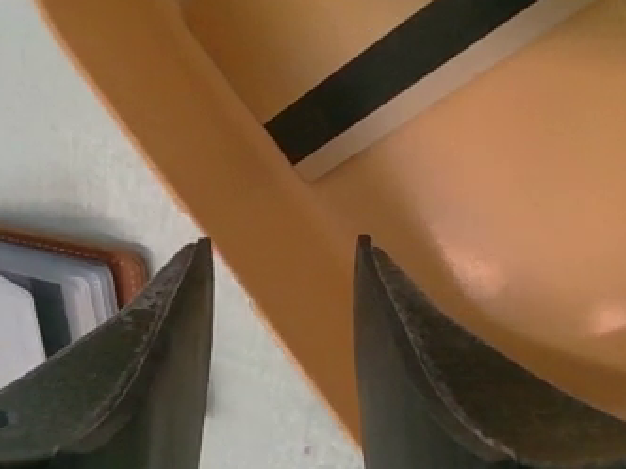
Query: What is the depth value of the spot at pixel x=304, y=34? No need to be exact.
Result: It's roughly 8 inches from the lens.
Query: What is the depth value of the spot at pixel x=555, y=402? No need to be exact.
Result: It's roughly 3 inches from the lens.
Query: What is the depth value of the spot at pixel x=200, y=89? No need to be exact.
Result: It's roughly 8 inches from the lens.
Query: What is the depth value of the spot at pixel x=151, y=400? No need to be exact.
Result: It's roughly 3 inches from the lens.
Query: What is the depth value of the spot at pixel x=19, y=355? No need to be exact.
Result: It's roughly 10 inches from the lens.
